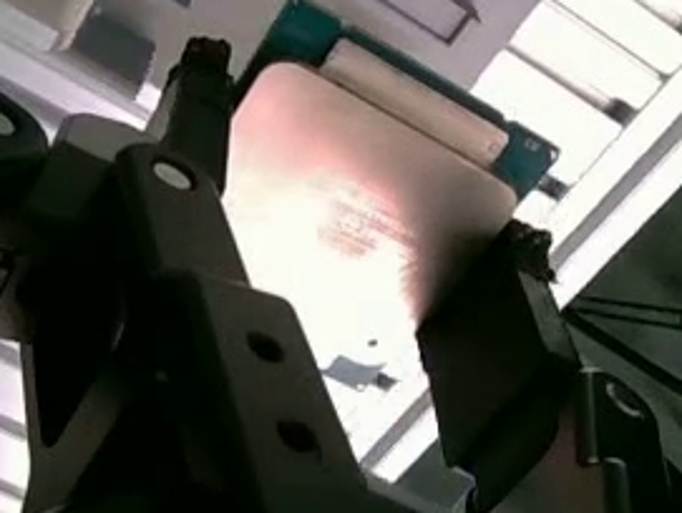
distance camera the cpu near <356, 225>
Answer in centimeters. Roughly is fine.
It's roughly 15 cm from the lens.
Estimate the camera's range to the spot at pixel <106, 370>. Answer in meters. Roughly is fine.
The camera is 0.09 m from the spot at pixel <106, 370>.
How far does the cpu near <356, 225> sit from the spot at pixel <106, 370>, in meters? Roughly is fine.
About 0.06 m, straight-line.
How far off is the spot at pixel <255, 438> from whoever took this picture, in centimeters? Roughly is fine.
The camera is 7 cm from the spot at pixel <255, 438>.
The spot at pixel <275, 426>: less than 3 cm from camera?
no
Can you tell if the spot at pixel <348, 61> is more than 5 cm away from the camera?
yes
